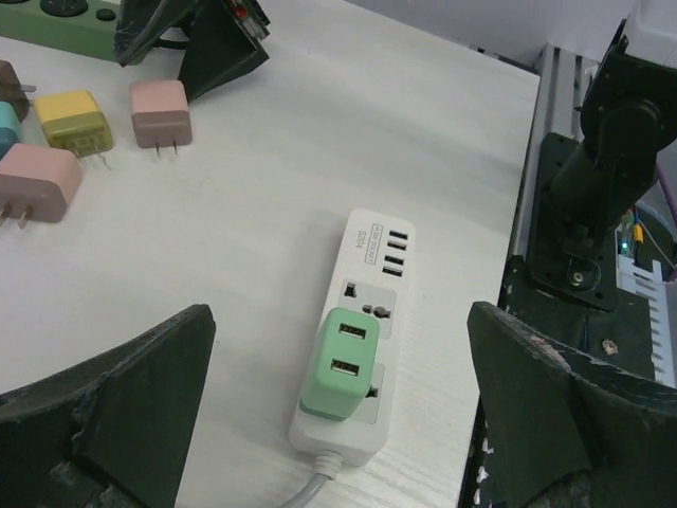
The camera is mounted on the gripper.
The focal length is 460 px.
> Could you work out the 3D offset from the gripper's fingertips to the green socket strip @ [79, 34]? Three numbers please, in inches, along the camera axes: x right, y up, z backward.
(-8.9, 8.2, -9.4)
